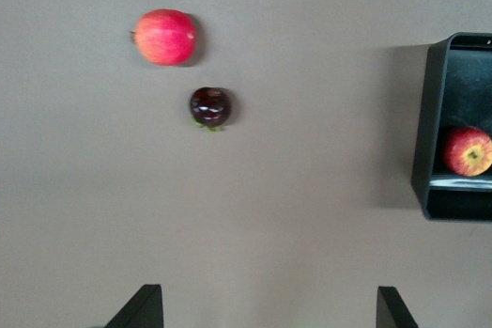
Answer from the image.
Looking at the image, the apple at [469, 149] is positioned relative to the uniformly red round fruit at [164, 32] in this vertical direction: down.
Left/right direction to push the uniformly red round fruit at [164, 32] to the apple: right.
